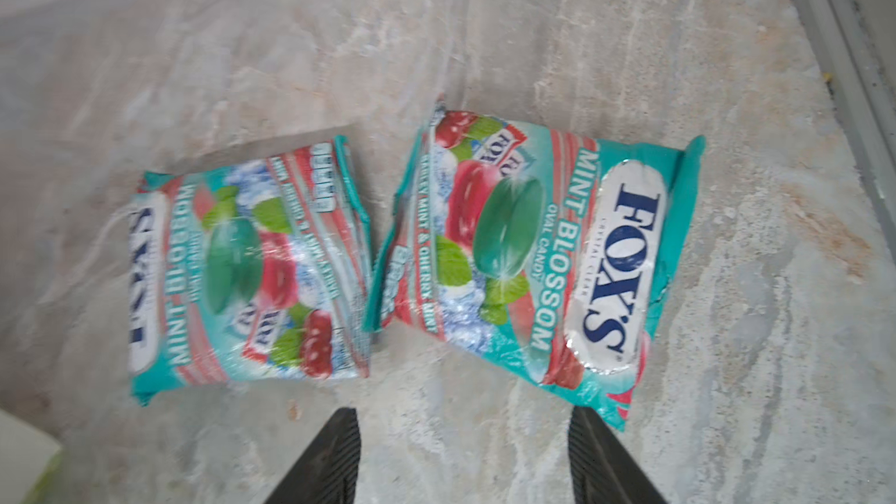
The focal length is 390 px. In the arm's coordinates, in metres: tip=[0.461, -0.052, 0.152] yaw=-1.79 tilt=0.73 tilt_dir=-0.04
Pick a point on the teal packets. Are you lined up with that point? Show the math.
Teal packets: pixel (540, 254)
Where the gripper would land, going straight down: (494, 362)
Error right in the picture ≈ 0.027 m
Error up in the picture ≈ 0.052 m
Picture right, in the arm's axes = (cos(yaw), sin(yaw)) = (cos(-1.79), sin(-1.79)) = (-0.217, -0.976)
Picture up, in the arm's axes = (-sin(yaw), cos(yaw)) = (0.976, -0.217)
Move = error right * picture right + error up * picture up = 0.027 * (-0.217, -0.976) + 0.052 * (0.976, -0.217) = (0.045, -0.038) m
New position = tip + move = (0.461, -0.052) + (0.045, -0.038) = (0.506, -0.090) m
Length of the move = sqrt(0.045^2 + (-0.038)^2) = 0.059 m
Lined up (within 0.02 m)? 0.059 >= 0.02, so no
